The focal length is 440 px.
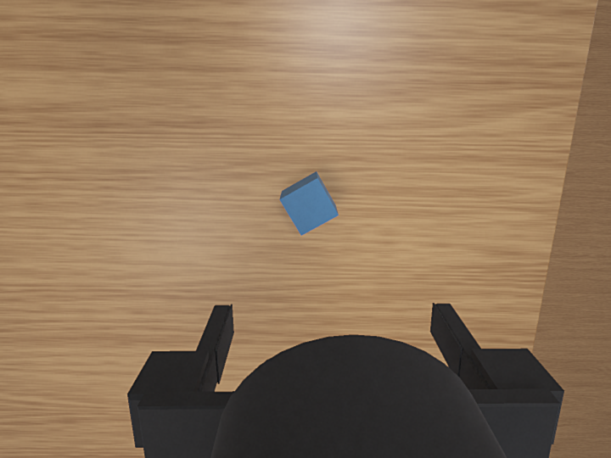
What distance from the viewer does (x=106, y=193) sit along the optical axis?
47.8 centimetres

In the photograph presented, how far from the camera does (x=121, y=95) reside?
17.68 inches

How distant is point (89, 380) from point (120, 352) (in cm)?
5.9

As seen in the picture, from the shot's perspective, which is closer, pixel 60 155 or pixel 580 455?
pixel 60 155

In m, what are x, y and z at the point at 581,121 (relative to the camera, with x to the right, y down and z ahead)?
(0.784, -0.305, 1.241)

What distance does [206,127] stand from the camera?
45.8 cm

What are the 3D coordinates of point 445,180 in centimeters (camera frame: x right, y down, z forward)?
(15.1, -5.3, 47.4)

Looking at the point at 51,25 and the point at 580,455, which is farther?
the point at 580,455

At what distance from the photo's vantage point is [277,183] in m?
0.47

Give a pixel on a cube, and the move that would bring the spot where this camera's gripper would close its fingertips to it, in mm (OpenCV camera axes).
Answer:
[308, 203], offset (-7, -57, 279)

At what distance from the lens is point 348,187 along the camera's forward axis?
18.75 inches

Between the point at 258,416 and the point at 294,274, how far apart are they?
0.43m

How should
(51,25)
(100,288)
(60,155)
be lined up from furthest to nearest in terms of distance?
(100,288) → (60,155) → (51,25)

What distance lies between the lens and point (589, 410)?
151.9 cm

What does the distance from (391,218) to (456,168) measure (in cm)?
8.7

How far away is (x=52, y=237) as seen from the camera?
1.616 feet

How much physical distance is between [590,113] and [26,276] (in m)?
1.40

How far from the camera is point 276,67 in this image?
0.44 metres
